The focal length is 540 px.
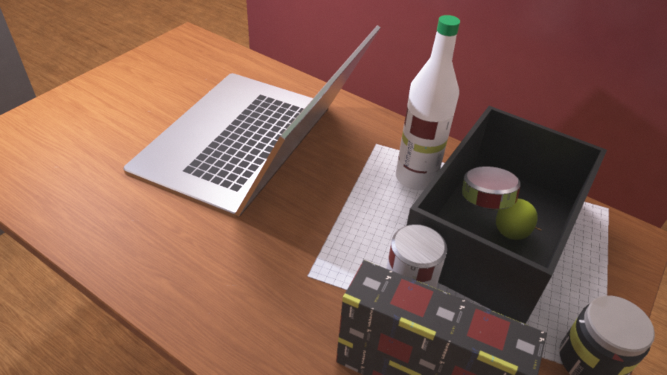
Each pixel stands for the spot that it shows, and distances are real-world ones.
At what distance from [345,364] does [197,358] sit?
0.634ft

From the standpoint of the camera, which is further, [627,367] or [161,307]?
[161,307]

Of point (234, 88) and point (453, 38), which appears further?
point (234, 88)

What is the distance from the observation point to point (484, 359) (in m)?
0.566

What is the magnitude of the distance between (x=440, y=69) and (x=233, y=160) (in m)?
0.395

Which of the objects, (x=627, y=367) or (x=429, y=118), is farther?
(x=429, y=118)

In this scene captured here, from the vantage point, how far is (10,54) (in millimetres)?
1679

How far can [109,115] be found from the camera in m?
1.062

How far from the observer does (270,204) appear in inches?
35.91

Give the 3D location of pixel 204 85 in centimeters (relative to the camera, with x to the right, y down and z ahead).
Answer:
(-27.4, -21.5, 115.0)

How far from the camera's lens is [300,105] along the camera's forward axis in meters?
1.097

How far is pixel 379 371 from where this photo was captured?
0.678 m

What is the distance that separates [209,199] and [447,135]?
40.3 cm

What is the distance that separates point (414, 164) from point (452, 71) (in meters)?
0.175

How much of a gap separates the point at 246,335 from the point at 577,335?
0.427 meters

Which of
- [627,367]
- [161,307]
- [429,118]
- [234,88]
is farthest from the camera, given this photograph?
[234,88]

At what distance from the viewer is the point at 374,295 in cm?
61.2

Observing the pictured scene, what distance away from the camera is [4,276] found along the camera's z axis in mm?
1813

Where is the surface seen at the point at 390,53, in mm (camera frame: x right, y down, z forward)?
(139, -327, 1321)

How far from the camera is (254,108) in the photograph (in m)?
1.081

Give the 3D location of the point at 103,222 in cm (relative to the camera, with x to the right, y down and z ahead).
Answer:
(-36.7, 5.5, 86.6)

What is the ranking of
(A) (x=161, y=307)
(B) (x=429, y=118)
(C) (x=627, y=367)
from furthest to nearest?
(B) (x=429, y=118), (A) (x=161, y=307), (C) (x=627, y=367)

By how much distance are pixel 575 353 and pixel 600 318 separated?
2.41 inches
